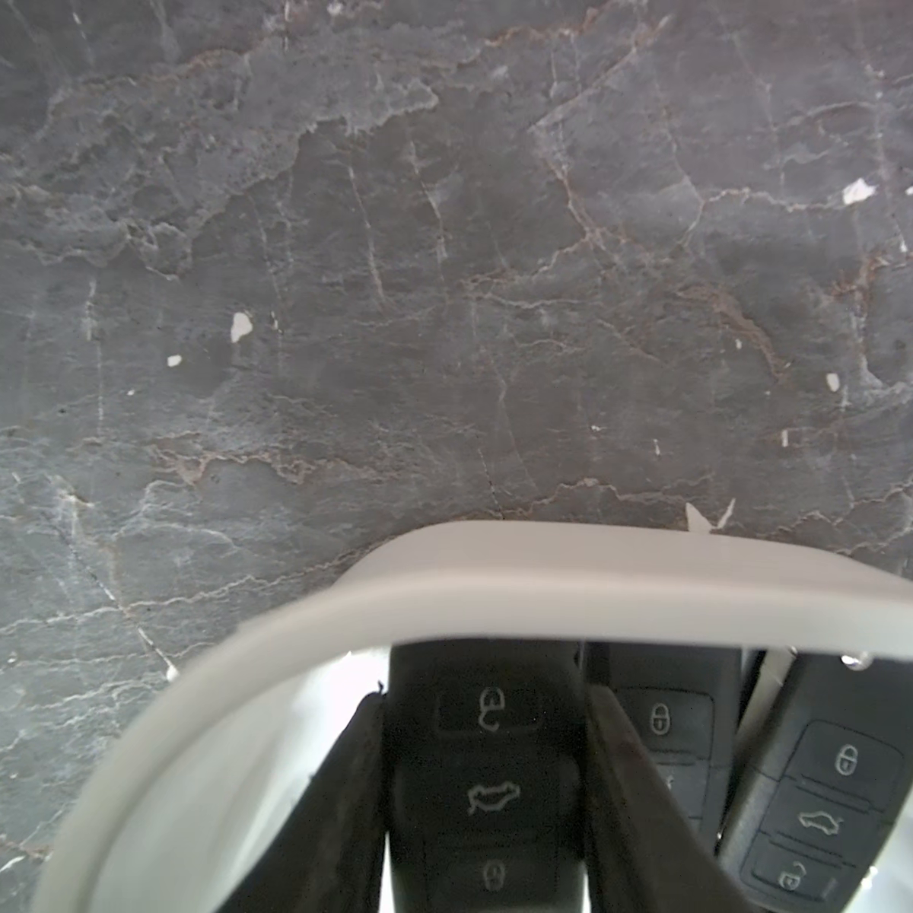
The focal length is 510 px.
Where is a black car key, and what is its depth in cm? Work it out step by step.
Position in the image: (829, 771)
Edge pixels: (753, 743), (901, 806)
Apparent size = sqrt((901 - 753)^2 + (806 - 743)^2) = 161 px
Physical size ≈ 3.3 cm
Depth = focal length * physical size / apparent size = 510 * 3.3 / 161 = 10.5 cm
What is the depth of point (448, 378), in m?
0.112
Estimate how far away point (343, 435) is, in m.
0.113
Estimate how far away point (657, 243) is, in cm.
10.9
